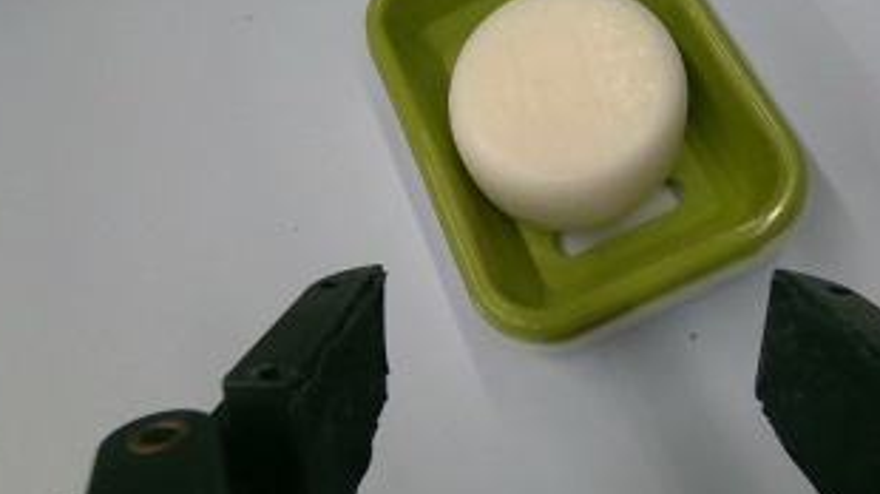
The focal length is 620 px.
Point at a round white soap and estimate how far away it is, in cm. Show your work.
Location: (569, 95)
Endpoints: (449, 106), (685, 106)
Size in the image = 685 − 449 = 236 px
True size ≈ 6.2 cm
Depth = focal length × true size ÷ size in the image = 620 × 6.2 ÷ 236 = 16.3 cm
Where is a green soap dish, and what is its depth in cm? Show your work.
Location: (515, 276)
Endpoints: (420, 175), (736, 48)
Size in the image = √((736 − 420)² + (175 − 48)²) = 341 px
True size ≈ 9.3 cm
Depth = focal length × true size ÷ size in the image = 620 × 9.3 ÷ 341 = 16.9 cm
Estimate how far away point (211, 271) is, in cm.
22.0
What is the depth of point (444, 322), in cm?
19.9
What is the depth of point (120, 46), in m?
0.26
